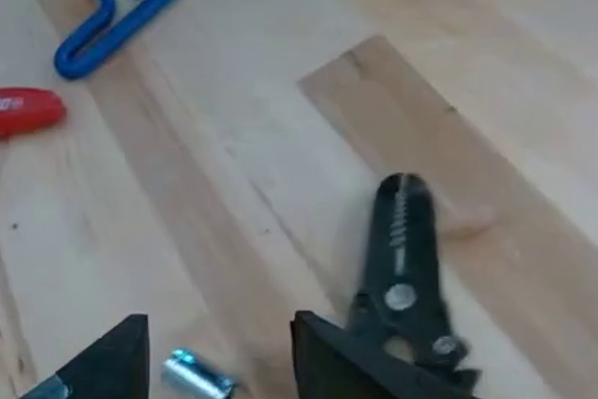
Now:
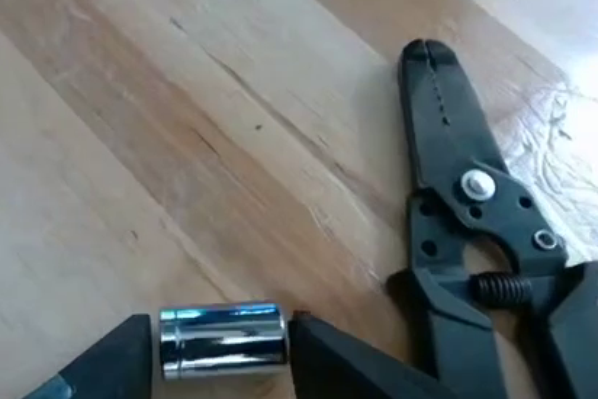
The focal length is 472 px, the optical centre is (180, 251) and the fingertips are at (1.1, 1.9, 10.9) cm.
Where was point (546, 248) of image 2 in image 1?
[442, 353]
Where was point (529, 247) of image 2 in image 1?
[429, 349]
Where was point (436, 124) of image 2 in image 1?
[387, 244]
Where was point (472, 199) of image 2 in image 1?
[392, 307]
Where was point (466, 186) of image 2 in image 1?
[391, 297]
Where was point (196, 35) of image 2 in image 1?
[242, 162]
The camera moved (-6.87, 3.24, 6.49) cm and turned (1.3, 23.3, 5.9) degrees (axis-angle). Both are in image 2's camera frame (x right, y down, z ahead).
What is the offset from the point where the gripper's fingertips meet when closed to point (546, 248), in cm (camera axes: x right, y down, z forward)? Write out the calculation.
In image 1: (442, 353)
Lens distortion: small
Corrected for the turn = (442, 353) rotated by (-1.3, -23.3, -5.9) degrees = (236, 336)
Parallax in x = 236 - 546 = -310 px
Pixels from centre = 236 - 180 = 56 px
Depth = (focal length · move right - pixels from centre · move ahead) / parallax = (472 · (-6.87) - 56 · 6.49) / (-310) = (-3242.64 - 363.44) / (-310) = -3606.08 / (-310) = 11.6 cm
Right of the camera = (x - centre x) · depth / focal length = (546 - 180) · 11.6 / 472 = 9.0 cm
Down from the camera = (y - centre y) · depth / focal length = (248 - 251) · 11.6 / 472 = -0.1 cm
Offset = (right, down, depth) - fingertips = (9.0, -0.1, 11.6) - (1.1, 1.9, 10.9) = (7.9, -2.0, 0.7) cm
Between the fingers? no
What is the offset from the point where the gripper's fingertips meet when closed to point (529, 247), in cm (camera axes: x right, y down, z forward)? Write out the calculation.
In image 1: (429, 349)
Lens distortion: small
Corrected for the turn = (429, 349) rotated by (-1.3, -23.3, -5.9) degrees = (226, 334)
Parallax in x = 226 - 529 = -303 px
Pixels from centre = 226 - 180 = 46 px
Depth = (focal length · move right - pixels from centre · move ahead) / parallax = (472 · (-6.87) - 46 · 6.49) / (-303) = (-3242.64 - 298.54) / (-303) = -3541.18 / (-303) = 11.7 cm
Right of the camera = (x - centre x) · depth / focal length = (529 - 180) · 11.7 / 472 = 8.7 cm
Down from the camera = (y - centre y) · depth / focal length = (247 - 251) · 11.7 / 472 = -0.1 cm
Offset = (right, down, depth) - fingertips = (8.7, -0.1, 11.7) - (1.1, 1.9, 10.9) = (7.6, -2.0, 0.8) cm
Between the fingers? no
